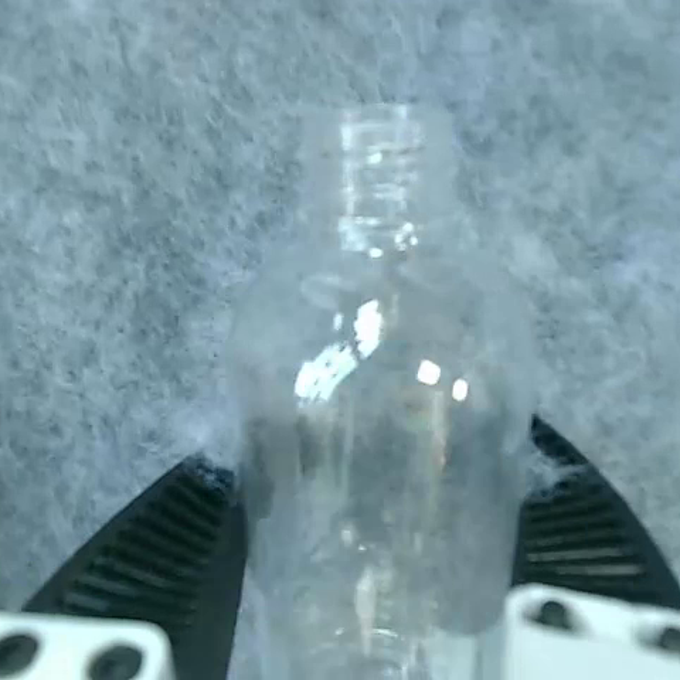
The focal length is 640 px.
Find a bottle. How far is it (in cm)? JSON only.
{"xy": [383, 347], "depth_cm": 10.7}
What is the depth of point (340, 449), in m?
0.11
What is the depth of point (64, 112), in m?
0.10
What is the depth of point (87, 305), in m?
0.12
